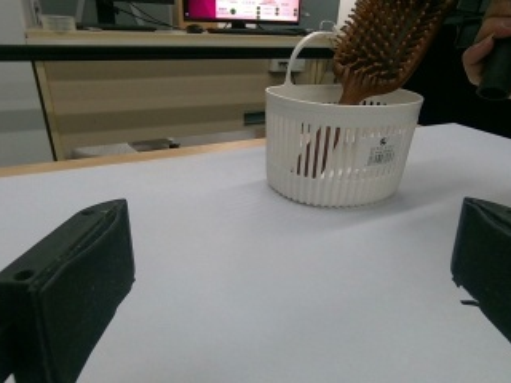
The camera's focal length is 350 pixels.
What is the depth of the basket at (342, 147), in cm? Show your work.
True size ≈ 14.5 cm
Opposite edges: (265, 104), (410, 143)
Size in pixels = √((410 − 265)² + (143 − 104)²) = 150 px
Depth = focal length × true size ÷ size in pixels = 350 × 14.5 ÷ 150 = 33.8 cm
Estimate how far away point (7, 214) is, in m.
0.311
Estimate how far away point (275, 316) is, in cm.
21.1
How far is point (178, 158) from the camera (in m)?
0.457
